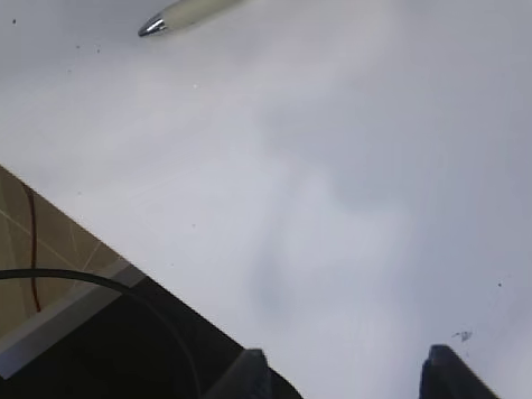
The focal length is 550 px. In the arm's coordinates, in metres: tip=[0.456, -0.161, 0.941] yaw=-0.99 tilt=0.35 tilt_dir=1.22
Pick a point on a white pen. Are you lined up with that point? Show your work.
White pen: pixel (168, 19)
Going straight down, the gripper lands at: (399, 253)
Gap right in the picture ≈ -0.117 m
Gap up in the picture ≈ 0.113 m
Picture right, in the arm's axes = (cos(yaw), sin(yaw)) = (cos(-0.99), sin(-0.99)) = (0.549, -0.836)
Picture up, in the arm's axes = (-sin(yaw), cos(yaw)) = (0.836, 0.549)
Move = gap right × picture right + gap up × picture up = -0.117 × (0.549, -0.836) + 0.113 × (0.836, 0.549) = (0.030, 0.160) m
Target = tip + move = (0.456, -0.161) + (0.030, 0.160) = (0.486, -0.001) m
Distance to move = √(0.030² + 0.160²) = 0.163 m
Lined up (within 0.02 m)? 0.163 ≥ 0.02, so no
